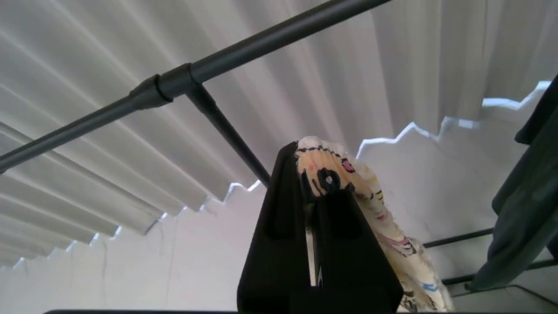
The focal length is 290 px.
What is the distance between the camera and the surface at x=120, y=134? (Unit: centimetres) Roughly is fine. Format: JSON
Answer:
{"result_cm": 122}
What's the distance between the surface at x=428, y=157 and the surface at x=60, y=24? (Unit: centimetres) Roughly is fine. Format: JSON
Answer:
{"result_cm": 151}
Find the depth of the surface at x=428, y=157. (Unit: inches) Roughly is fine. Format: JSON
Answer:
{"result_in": 53}
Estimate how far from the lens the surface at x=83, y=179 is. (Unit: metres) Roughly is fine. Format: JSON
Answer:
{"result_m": 1.41}
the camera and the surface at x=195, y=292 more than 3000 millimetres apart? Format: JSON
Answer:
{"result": false}
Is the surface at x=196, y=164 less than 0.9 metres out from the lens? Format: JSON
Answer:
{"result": false}
